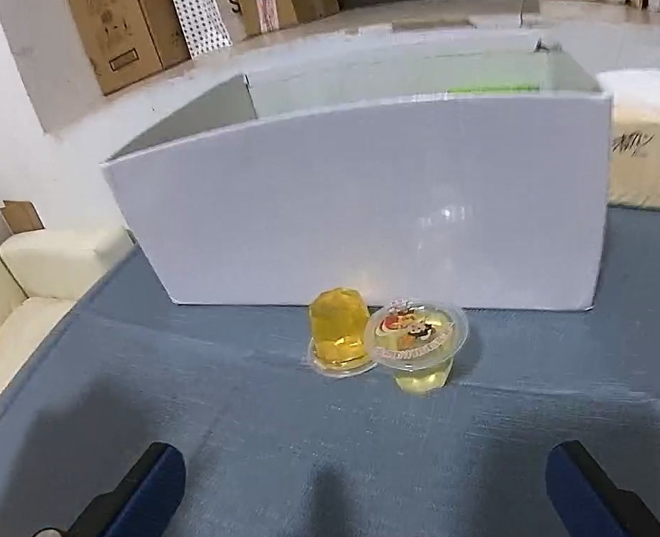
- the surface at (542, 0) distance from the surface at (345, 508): 749 mm
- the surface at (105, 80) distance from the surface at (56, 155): 212 mm
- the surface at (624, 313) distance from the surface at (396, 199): 140 mm
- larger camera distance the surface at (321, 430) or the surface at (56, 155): the surface at (56, 155)
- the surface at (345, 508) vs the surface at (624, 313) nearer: the surface at (345, 508)
